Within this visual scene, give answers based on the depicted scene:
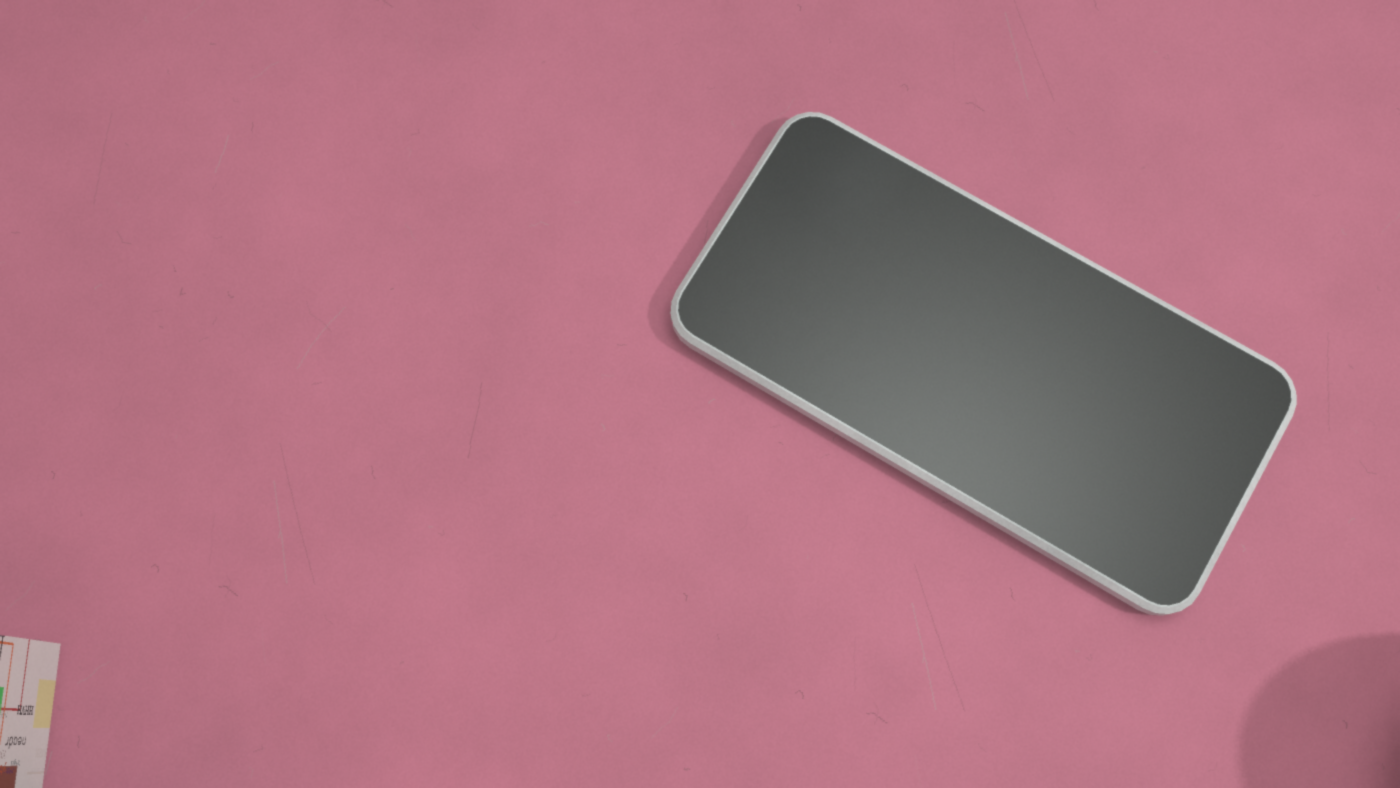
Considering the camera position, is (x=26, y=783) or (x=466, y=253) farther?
(x=466, y=253)

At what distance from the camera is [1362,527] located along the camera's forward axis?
0.375 m

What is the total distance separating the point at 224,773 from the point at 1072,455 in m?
0.228

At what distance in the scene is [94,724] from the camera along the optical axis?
1.196 ft

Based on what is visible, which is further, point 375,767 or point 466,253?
point 466,253

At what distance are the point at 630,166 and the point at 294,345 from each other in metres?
0.103

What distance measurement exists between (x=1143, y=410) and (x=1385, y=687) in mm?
91

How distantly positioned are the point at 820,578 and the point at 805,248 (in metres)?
0.087

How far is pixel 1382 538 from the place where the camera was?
374 millimetres

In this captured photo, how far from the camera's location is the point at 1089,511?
368 millimetres

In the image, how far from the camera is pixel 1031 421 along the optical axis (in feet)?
1.224

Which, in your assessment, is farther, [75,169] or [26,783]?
[75,169]

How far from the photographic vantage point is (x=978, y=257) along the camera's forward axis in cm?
38.3

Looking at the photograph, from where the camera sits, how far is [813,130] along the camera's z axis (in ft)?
1.285

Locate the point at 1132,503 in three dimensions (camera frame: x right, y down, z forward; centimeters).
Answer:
(11.0, 2.8, 36.8)

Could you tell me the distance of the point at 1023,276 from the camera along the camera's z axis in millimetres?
382

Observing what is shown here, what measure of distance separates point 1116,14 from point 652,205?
142mm

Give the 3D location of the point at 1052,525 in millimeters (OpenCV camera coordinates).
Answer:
(89, 33, 367)

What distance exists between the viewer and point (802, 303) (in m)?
0.381

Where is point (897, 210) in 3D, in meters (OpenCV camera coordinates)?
(0.053, -0.049, 0.386)

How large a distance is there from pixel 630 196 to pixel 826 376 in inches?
2.93
